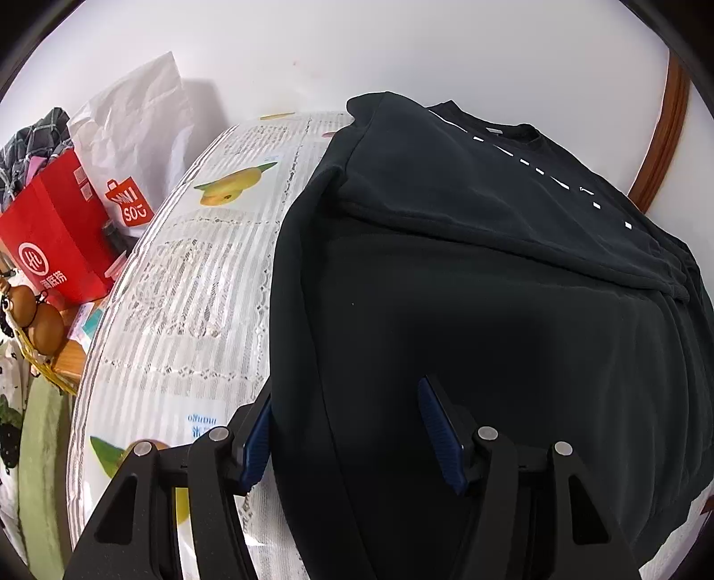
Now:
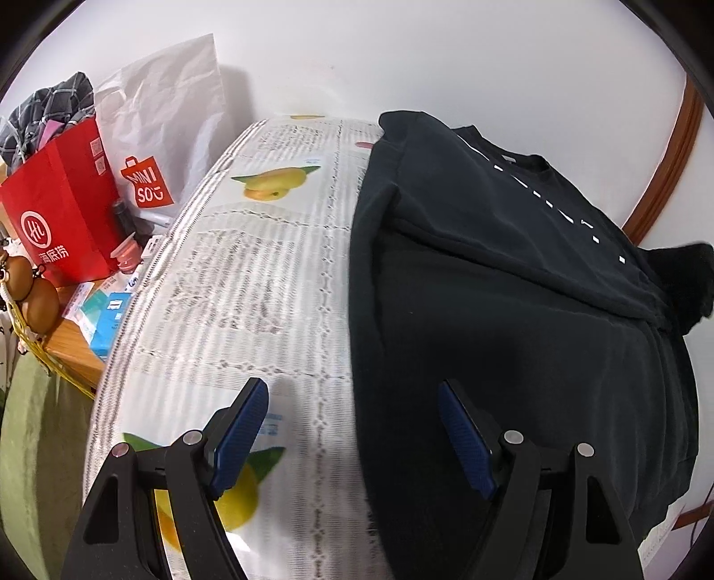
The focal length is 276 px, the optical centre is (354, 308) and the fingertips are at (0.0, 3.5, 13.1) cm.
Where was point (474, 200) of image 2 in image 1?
[441, 173]
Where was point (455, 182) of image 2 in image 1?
[421, 157]
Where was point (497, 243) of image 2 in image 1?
[472, 217]
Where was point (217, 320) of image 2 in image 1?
[167, 327]
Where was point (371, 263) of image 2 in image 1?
[301, 252]
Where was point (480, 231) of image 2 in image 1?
[452, 207]
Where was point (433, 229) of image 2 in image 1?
[387, 208]
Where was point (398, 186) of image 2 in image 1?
[343, 168]
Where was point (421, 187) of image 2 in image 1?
[379, 166]
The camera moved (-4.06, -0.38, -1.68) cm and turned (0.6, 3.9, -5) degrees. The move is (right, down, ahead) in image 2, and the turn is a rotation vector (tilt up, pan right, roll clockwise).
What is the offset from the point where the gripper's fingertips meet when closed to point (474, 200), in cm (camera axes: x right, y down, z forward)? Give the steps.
Same point in image 1: (441, 173)
Lens distortion: too large to triangulate
Depth by eye ≈ 21.7 cm
Right of the camera ≈ 10.7 cm
Down from the camera ≈ -9.7 cm
Offset = (right, down, depth) - fingertips = (10.7, -9.7, 21.7) - (0.0, 3.5, 13.1) = (10.7, -13.2, 8.6) cm
Would closing now pinch that exact spot? no
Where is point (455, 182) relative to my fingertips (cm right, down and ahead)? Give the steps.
Same point in image 1: (421, 157)
Lens distortion: too large to triangulate
Depth by eye ≈ 23.0 cm
Right of the camera ≈ 9.6 cm
Down from the camera ≈ -12.0 cm
Offset = (right, down, depth) - fingertips = (9.6, -12.0, 23.0) - (0.0, 3.5, 13.1) = (9.6, -15.5, 9.9) cm
Would closing now pinch that exact spot? no
